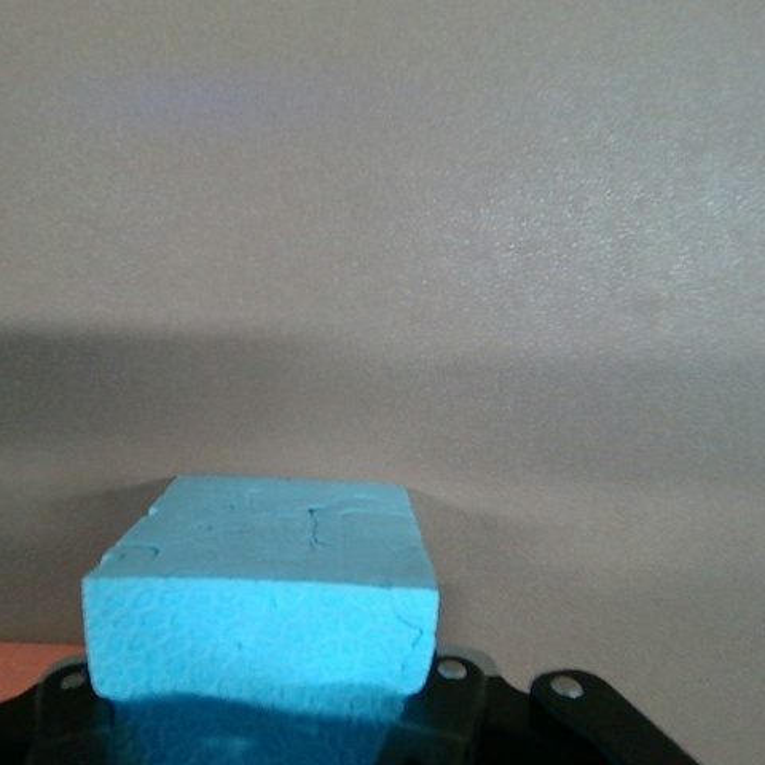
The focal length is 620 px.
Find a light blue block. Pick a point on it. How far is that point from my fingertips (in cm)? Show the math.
Where the fingertips would meet: at (281, 609), depth ~ 16.4 cm
Light blue block: at (274, 593), depth ~ 10.2 cm
Ahead = object depth - fingertip depth = 10.2 - 16.4 = -6.2 cm
Right of the fingertips ~ 0.3 cm
Down from the fingertips ~ -2.5 cm
Total distance = sqrt(ahead**2 + right**2 + down**2) = sqrt((-6.2)**2 + 0.3**2 + (-2.5)**2) = 6.7 cm
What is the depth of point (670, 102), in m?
0.146
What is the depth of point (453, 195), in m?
0.150
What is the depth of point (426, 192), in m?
0.150
